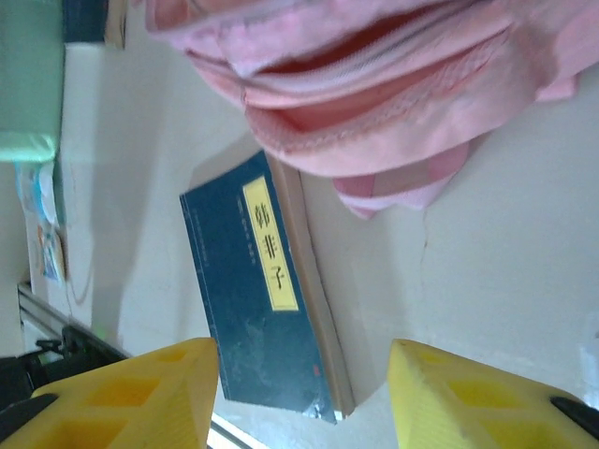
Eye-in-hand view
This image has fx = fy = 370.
### Sideways move to line up with the book at (x=253, y=290), please. Answer in millimeters. A rough figure will do. Spell it out.
left thirty-seven millimetres

### Distance the end effector must still advance to draw even with the book at (x=253, y=290)? Answer in millimeters. A rough figure will do. Spell it out.
one hundred fifty-seven millimetres

